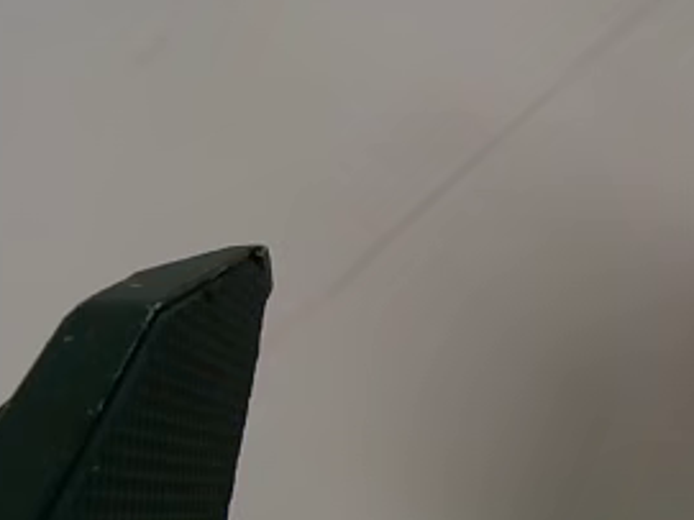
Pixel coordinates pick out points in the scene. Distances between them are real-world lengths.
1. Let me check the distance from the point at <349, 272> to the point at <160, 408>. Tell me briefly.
Best guess: 0.232 meters.
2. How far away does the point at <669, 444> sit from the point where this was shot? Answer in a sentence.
The camera is 0.240 meters from the point at <669, 444>.
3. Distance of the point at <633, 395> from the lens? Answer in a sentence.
The point at <633, 395> sits about 0.252 meters away.
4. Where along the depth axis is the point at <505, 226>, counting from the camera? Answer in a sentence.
The camera is 0.297 meters from the point at <505, 226>.
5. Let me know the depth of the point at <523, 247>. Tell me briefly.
Depth: 0.291 meters.
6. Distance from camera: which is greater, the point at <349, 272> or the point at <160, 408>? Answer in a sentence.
It's the point at <349, 272>.
